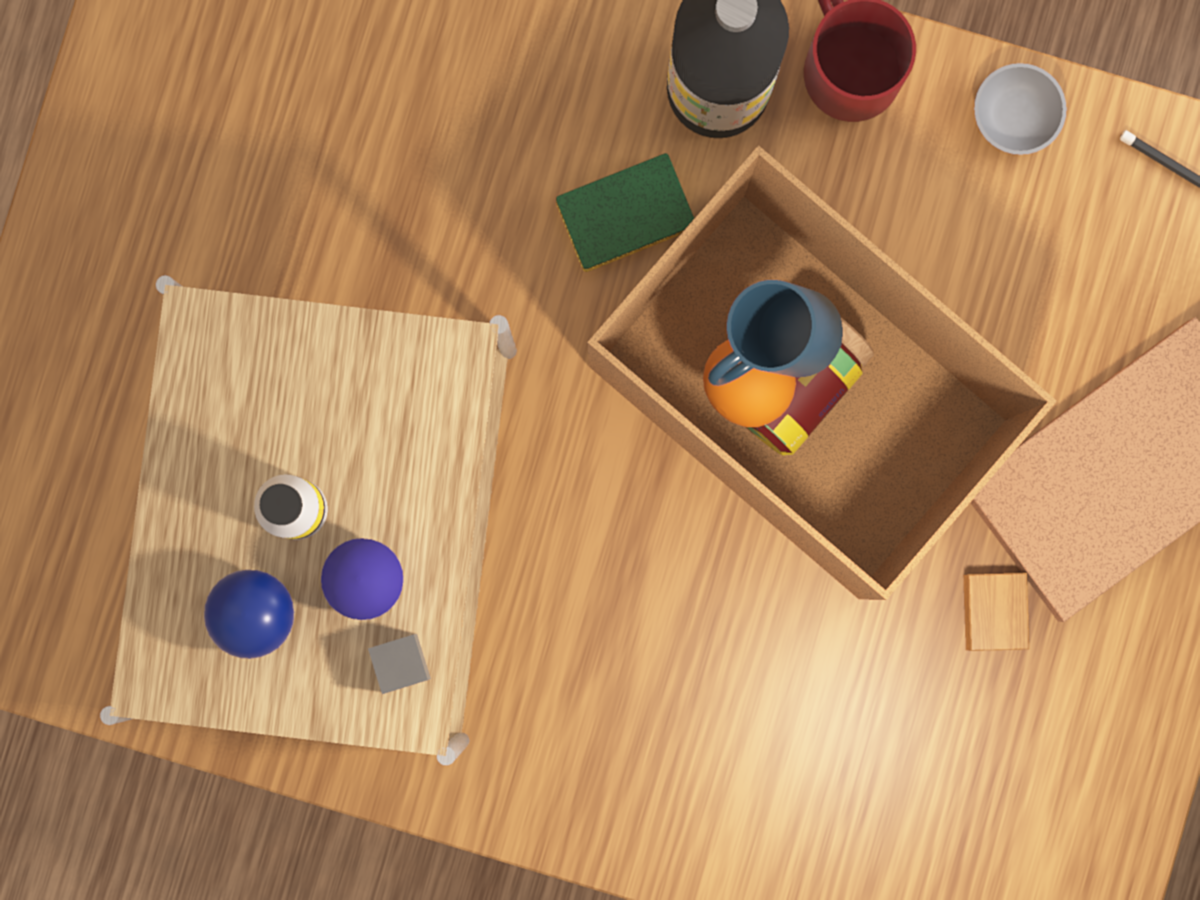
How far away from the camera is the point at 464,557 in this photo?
2.049 m

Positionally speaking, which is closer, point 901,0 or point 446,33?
point 446,33

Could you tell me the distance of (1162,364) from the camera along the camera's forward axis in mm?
2246

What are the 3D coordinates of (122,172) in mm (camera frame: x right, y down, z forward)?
(-405, -235, 2288)

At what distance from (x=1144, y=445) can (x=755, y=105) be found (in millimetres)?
431

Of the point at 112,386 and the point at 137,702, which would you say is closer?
the point at 137,702

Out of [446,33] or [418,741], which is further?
[446,33]

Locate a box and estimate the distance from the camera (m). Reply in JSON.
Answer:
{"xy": [1104, 479], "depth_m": 2.240}

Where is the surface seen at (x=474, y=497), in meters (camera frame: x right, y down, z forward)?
(-0.095, 0.036, 2.052)

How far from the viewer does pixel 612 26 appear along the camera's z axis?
7.527 ft

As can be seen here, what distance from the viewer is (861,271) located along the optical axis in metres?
2.173

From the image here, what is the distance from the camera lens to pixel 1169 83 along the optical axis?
3093 millimetres

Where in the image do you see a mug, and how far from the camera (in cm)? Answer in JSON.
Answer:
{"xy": [779, 332], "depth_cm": 212.9}

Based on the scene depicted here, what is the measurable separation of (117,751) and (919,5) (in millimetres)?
1249

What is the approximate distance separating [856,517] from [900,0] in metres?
1.017

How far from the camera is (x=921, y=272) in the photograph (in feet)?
7.490

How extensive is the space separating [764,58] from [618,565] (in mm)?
468

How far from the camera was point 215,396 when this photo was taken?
205.6 centimetres

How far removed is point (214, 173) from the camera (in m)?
2.288
